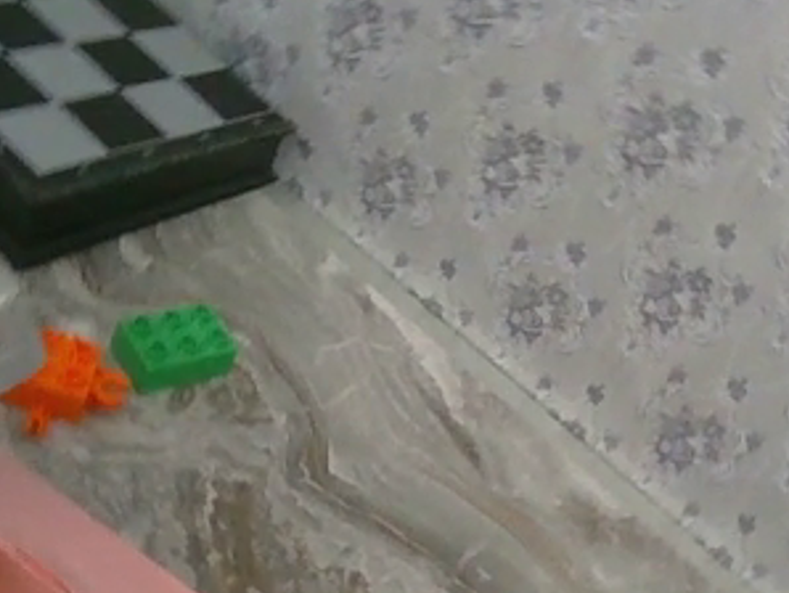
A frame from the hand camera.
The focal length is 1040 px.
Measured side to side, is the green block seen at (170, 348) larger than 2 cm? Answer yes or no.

Yes

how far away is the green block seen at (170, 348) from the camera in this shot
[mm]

481 mm

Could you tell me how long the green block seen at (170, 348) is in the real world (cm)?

5.3 cm

